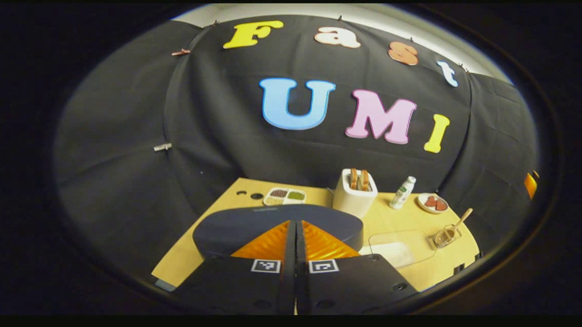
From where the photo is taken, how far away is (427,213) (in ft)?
1.86

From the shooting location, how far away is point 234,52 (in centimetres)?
55.3

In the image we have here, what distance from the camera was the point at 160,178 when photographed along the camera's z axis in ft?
2.44

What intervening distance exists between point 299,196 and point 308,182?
0.537 ft

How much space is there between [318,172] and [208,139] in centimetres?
62.6

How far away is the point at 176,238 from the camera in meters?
0.90

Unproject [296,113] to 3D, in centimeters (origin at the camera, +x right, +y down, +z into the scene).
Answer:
(2.5, -26.1, 71.1)

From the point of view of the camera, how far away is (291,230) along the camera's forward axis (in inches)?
4.71

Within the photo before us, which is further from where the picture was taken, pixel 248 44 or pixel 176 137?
pixel 176 137

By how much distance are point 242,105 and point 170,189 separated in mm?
763

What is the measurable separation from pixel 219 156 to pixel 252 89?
444mm

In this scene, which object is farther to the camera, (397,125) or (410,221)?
(397,125)

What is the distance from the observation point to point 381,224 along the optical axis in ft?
1.77

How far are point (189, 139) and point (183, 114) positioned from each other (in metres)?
0.16

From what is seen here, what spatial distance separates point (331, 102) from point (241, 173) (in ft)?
2.10

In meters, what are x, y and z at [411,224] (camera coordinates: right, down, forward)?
(0.519, 0.307, 0.514)

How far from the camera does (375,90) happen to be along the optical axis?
2.053ft

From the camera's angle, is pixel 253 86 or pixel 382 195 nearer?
pixel 253 86

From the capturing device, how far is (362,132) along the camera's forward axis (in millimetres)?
731

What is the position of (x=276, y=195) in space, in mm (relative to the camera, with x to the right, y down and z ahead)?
(-69, 168, 737)

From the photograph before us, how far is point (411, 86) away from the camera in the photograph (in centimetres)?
57.6
